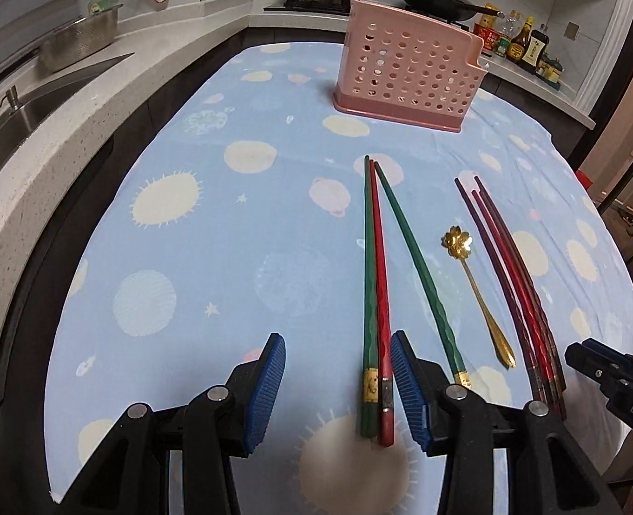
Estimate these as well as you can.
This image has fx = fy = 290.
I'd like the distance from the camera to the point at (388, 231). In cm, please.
21.4
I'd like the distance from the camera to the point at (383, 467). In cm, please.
11.9
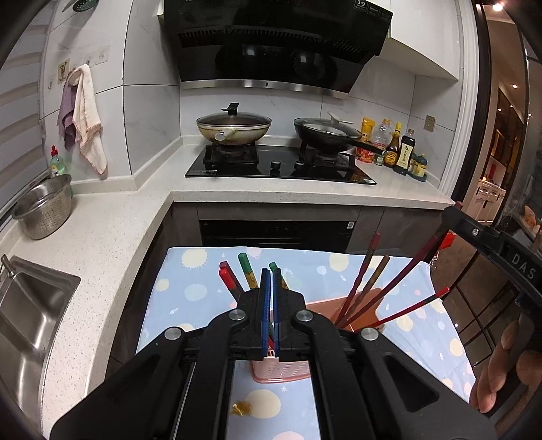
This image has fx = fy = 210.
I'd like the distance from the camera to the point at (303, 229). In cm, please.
76.8
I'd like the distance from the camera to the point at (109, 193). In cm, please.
56.4
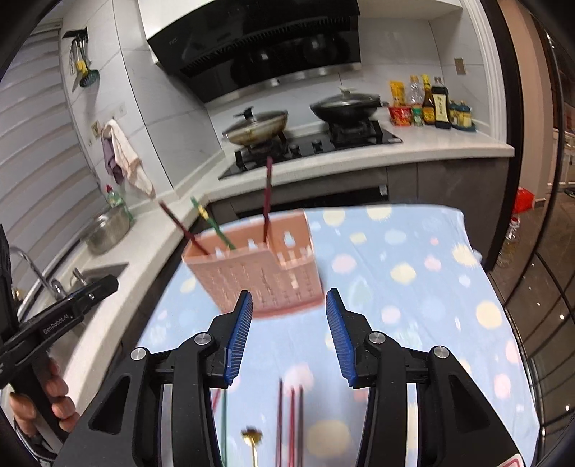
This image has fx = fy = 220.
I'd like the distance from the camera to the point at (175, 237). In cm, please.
61.5
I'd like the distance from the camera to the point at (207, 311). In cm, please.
39.9
